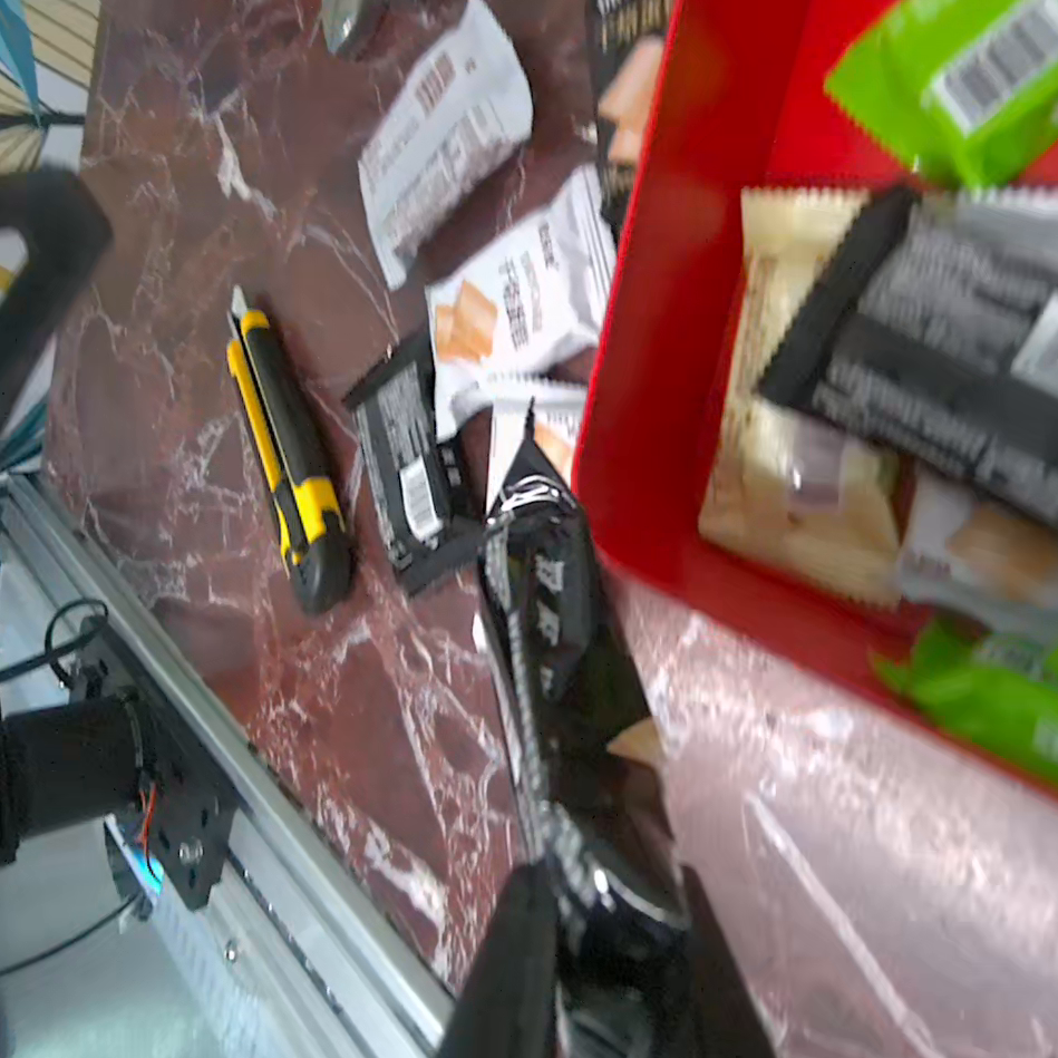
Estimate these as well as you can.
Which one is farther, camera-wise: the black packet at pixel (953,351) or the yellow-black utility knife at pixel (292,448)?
yellow-black utility knife

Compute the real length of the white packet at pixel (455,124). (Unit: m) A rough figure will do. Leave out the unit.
0.09

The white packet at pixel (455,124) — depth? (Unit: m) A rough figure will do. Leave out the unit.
0.27

